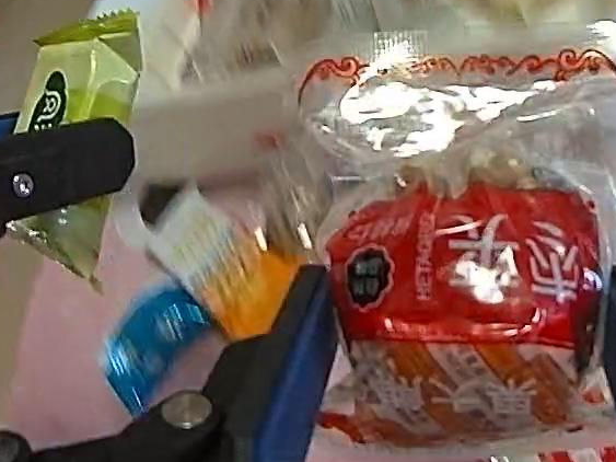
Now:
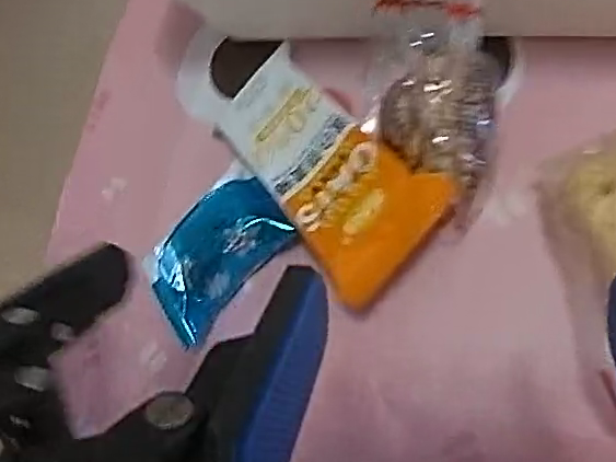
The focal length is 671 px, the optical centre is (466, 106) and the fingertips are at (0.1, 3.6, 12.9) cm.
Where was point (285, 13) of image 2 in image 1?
[192, 159]
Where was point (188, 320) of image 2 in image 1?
[134, 392]
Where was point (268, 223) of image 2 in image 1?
[188, 314]
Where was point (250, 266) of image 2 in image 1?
[176, 348]
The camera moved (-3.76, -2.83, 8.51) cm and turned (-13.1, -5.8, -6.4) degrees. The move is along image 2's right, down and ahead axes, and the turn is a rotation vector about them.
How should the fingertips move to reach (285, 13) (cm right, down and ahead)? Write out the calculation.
In image 1: (192, 159)
Lens distortion: too large to triangulate
Depth ≈ 27.8 cm
Right of the camera ≈ -7.8 cm
Down from the camera ≈ -4.0 cm
From the fingertips = (right, down, depth) − fingertips = (-7.8, -4.0, 27.8) − (0.1, 3.6, 12.9) = (-7.9, -7.6, 14.9) cm
Would the fingertips close on that exact spot? no
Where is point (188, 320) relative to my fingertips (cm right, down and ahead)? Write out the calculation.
In image 1: (134, 392)
Lens distortion: too large to triangulate
Depth ≈ 24.7 cm
Right of the camera ≈ -11.3 cm
Down from the camera ≈ 8.7 cm
From the fingertips = (right, down, depth) − fingertips = (-11.3, 8.7, 24.7) − (0.1, 3.6, 12.9) = (-11.4, 5.1, 11.8) cm
Would the fingertips close on that exact spot? no
